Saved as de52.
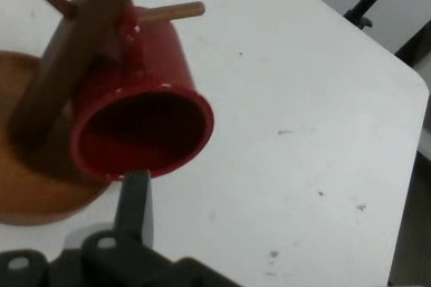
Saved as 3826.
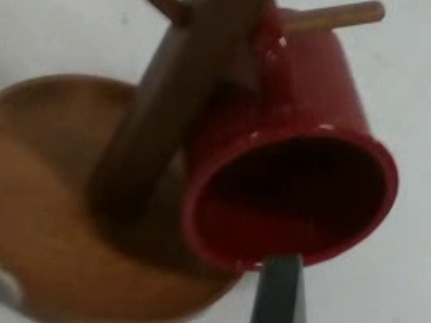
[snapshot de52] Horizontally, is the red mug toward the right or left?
left
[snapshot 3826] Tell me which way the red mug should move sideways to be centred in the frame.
left
